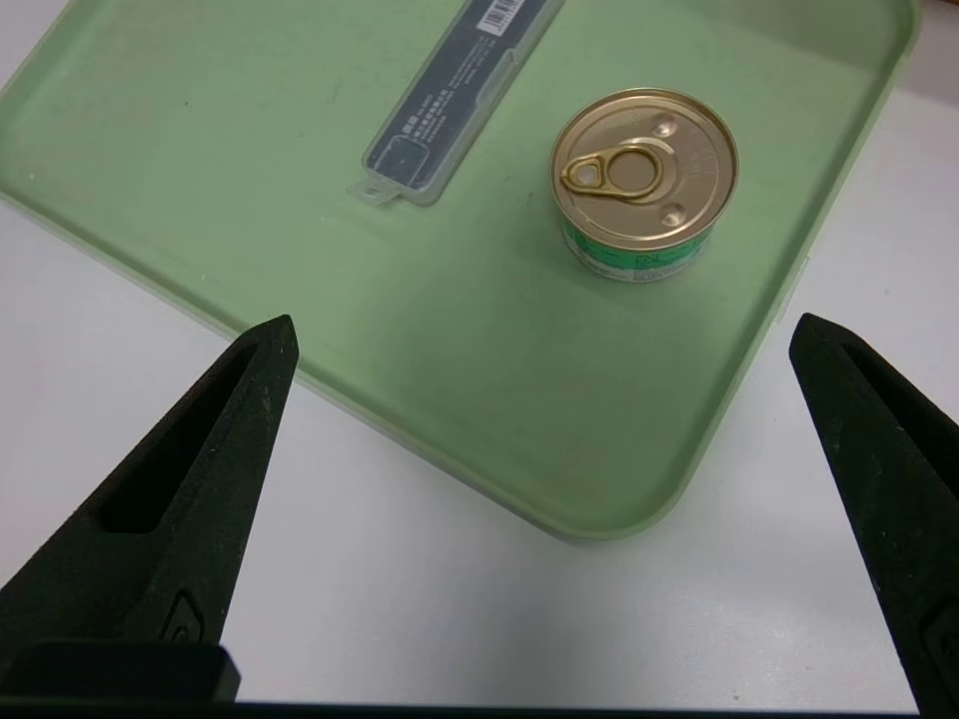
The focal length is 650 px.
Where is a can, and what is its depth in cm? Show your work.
Pixel: (642, 153)
Endpoints: (558, 140), (714, 221)
Span in the image = sqrt((714 - 558)^2 + (221 - 140)^2) = 176 px
True span ≈ 6.5 cm
Depth = focal length * true span / span in the image = 650 * 6.5 / 176 = 24.0 cm
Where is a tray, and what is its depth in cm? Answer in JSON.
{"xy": [185, 116], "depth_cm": 31.9}
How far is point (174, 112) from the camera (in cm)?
32.1
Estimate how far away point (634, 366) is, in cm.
25.1
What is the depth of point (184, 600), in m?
0.073
